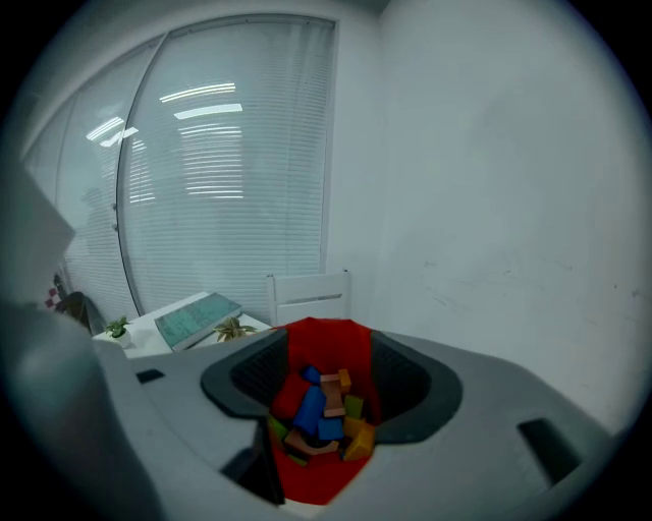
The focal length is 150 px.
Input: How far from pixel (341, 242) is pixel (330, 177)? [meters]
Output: Close to 0.284 m.
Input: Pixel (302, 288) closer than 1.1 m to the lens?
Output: Yes.
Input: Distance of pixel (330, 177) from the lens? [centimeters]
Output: It's about 59.7 cm away.
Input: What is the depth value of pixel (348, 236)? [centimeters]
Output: 67.5 cm or so.
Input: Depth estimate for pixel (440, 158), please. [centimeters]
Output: Estimated at 36.1 cm.
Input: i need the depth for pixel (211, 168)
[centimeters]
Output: That's 49.8 cm.
